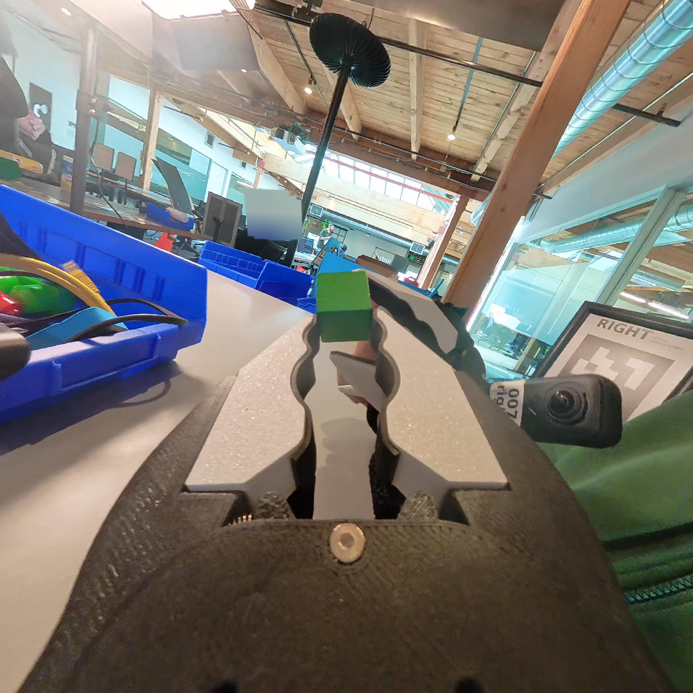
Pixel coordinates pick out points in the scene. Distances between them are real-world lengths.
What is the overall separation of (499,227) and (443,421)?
1.834 m

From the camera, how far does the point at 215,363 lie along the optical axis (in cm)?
33.5

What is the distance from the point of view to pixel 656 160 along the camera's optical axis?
255.2 centimetres

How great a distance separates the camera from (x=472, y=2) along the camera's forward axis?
64.06 inches

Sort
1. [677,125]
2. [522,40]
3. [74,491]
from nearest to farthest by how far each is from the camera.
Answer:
[74,491] → [522,40] → [677,125]

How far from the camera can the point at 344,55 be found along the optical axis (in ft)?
4.435

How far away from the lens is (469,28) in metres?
1.643

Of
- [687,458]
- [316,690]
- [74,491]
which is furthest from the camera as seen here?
[687,458]

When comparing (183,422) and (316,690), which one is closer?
(316,690)

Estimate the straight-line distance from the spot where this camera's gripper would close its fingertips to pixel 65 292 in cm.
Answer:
32.5

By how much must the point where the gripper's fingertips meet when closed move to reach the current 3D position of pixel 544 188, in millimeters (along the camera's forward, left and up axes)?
(4669, -3283, 2609)

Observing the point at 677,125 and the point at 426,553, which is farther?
the point at 677,125

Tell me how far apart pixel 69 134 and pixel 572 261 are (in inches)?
303.44

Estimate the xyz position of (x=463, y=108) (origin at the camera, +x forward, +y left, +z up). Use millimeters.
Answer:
(4003, -1618, 3277)

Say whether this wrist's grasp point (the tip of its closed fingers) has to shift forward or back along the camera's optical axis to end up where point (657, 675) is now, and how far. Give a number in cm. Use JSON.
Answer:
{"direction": "back", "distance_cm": 11.2}

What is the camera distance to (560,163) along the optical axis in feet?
14.207

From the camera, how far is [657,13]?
4.875 ft

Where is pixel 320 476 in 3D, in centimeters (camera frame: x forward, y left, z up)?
(23.0, 2.0, -10.3)

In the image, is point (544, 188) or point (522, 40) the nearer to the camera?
point (522, 40)

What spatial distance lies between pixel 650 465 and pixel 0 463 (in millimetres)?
418

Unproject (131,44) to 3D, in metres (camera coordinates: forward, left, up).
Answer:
(0.564, 0.416, 0.586)

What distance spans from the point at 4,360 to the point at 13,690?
125mm

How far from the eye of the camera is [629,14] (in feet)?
7.110

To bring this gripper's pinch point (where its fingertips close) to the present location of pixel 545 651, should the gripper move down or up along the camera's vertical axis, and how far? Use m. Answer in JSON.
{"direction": "down", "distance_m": 0.057}

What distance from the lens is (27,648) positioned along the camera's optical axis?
0.339ft

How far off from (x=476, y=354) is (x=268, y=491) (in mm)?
212
